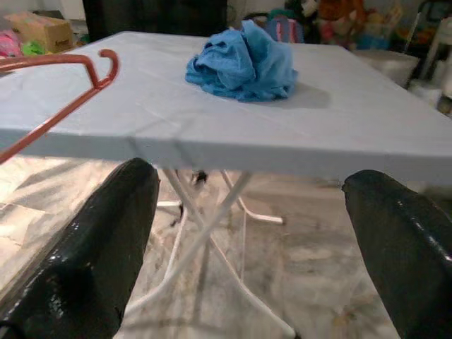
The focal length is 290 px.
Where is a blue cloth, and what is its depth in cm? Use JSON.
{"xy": [245, 66], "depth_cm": 39.6}
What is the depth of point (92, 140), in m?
0.316
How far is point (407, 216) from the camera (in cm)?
7.0
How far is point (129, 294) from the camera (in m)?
0.078
